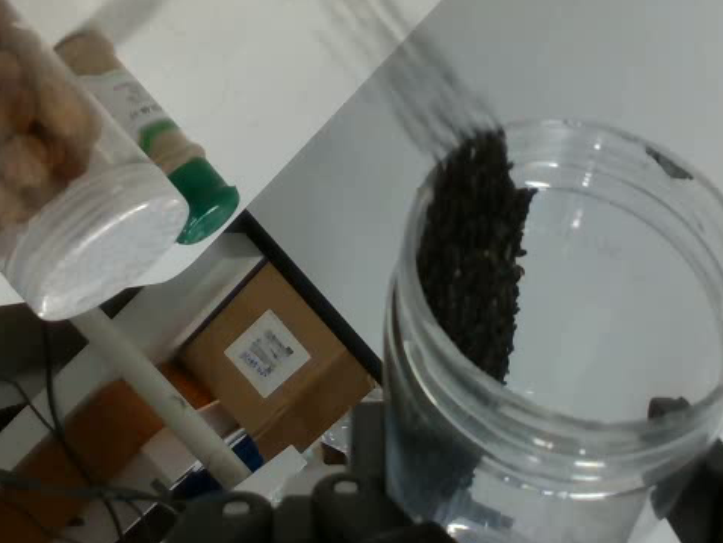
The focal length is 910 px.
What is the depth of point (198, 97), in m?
0.555
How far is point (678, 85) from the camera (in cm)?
88.2
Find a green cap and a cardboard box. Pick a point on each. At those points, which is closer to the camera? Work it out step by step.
Green cap: pixel (200, 197), depth ≈ 40.8 cm
Cardboard box: pixel (274, 363), depth ≈ 134.3 cm
Comparison: 40.8 < 134.3
Closer: green cap
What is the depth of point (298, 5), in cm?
55.4
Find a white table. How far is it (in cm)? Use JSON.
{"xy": [274, 44], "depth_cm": 57.2}
